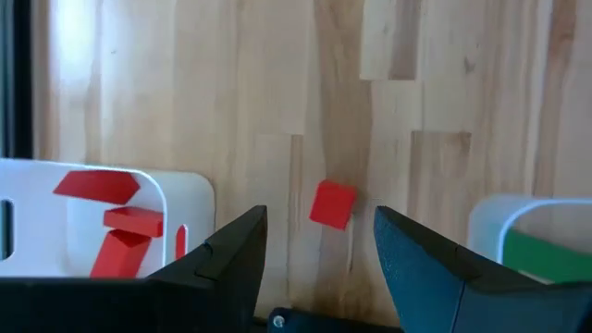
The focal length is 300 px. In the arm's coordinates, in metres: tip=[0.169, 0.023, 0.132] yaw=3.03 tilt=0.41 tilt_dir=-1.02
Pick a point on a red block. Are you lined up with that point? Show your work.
Red block: pixel (330, 203)
Going straight down, the gripper lands at: (356, 188)
Gap right in the image: about -0.019 m
Gap up in the image: about -0.012 m
Image right, in the arm's axes = (cos(yaw), sin(yaw)) = (cos(3.03), sin(3.03)) = (-0.994, 0.111)
Image up, in the arm's axes = (-sin(yaw), cos(yaw)) = (-0.111, -0.994)
Move = gap right * image right + gap up * image up = -0.019 * (-0.994, 0.111) + (-0.012) * (-0.111, -0.994) = (0.020, 0.010) m
Target = tip + move = (0.169, 0.023) + (0.020, 0.010) = (0.189, 0.033) m
Length of the move = sqrt(0.020^2 + 0.010^2) = 0.022 m
Lined up (within 0.02 m)? 0.022 >= 0.02, so no
